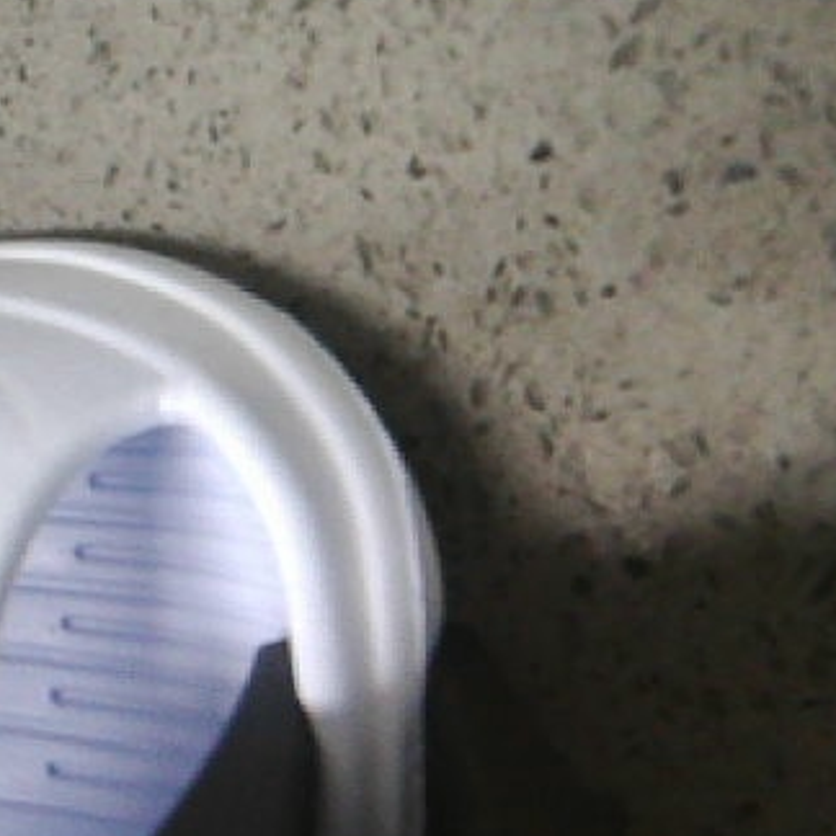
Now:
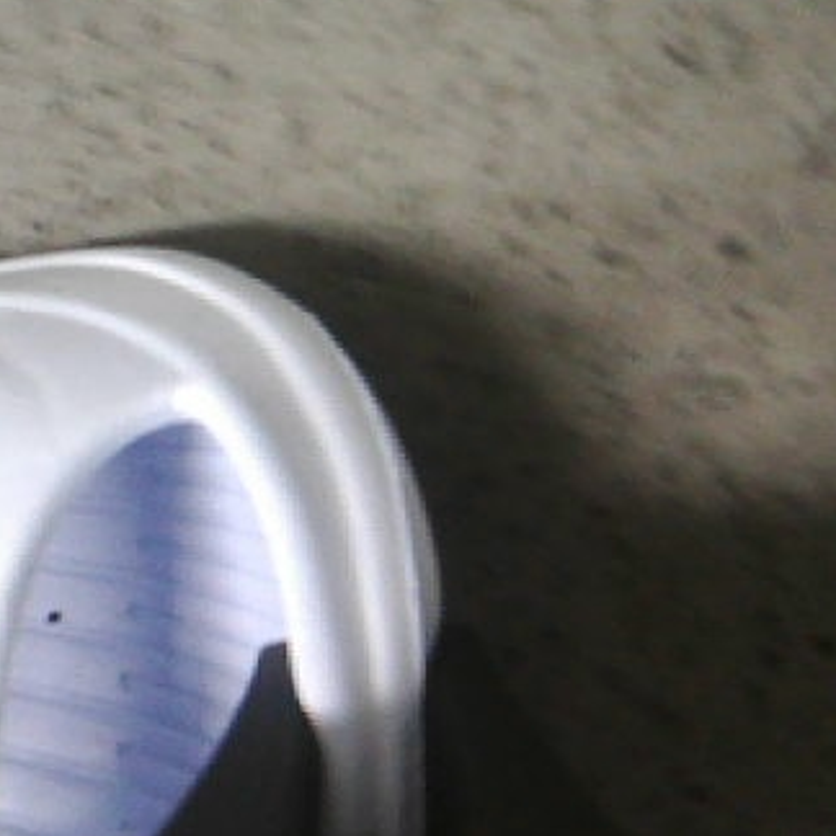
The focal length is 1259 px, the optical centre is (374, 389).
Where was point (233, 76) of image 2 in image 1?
[46, 8]
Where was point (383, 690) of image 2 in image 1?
moved
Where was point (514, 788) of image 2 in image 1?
on the gripper
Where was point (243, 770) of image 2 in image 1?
on the gripper
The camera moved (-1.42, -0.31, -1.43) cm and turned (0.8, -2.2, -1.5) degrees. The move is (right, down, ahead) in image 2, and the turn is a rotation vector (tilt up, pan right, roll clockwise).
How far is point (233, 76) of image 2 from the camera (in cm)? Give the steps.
In image 1: (46, 8)
Lens distortion: small
Corrected for the turn = (46, 8) rotated by (-0.8, 2.2, 1.5) degrees = (108, 23)
Parallax in x = 108 - 233 = -125 px
Pixels from centre = 108 - 374 = -266 px
Depth = (focal length * move right - pixels from centre * move ahead) / parallax = (1259 * (-1.42) - (-266) * (-1.43)) / (-125) = (-1787.78 - 380.38) / (-125) = -2168.16 / (-125) = 17.3 cm
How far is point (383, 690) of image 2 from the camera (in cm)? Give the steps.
In image 1: it moved, so can't triangulate
Depth: about 10.0 cm
